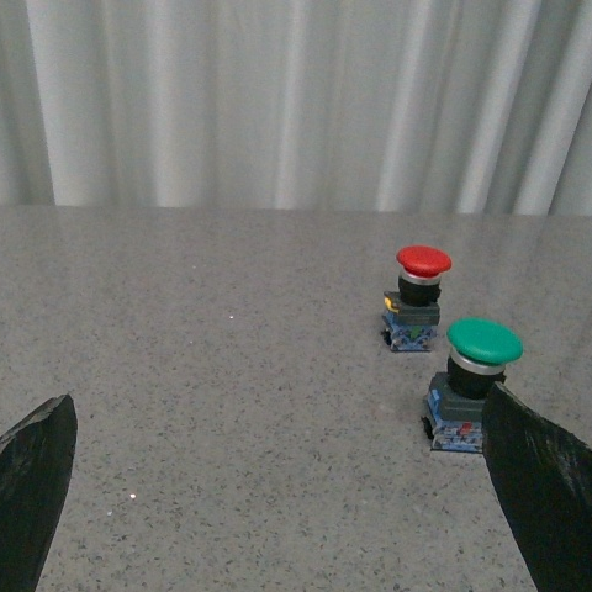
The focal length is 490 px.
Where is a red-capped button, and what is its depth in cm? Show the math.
Pixel: (424, 262)
Endpoints: (398, 261), (450, 261)
Size in the image = 450 - 398 = 52 px
Real size ≈ 3.6 cm
Distance = focal length * real size / size in the image = 490 * 3.6 / 52 = 33.9 cm
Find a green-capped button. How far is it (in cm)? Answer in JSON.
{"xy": [481, 339], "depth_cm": 26.3}
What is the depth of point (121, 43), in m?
0.586
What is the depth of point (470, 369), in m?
0.263
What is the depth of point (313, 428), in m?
0.306
